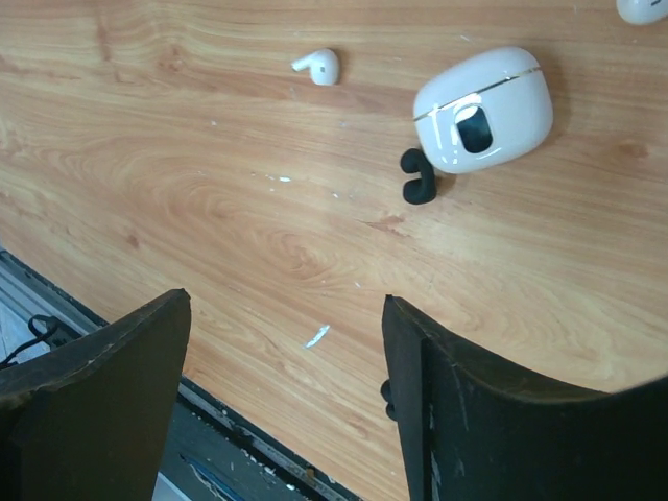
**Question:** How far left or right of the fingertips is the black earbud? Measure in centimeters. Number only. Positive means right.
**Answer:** +6.1

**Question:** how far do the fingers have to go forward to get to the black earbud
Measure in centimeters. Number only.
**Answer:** 7.6

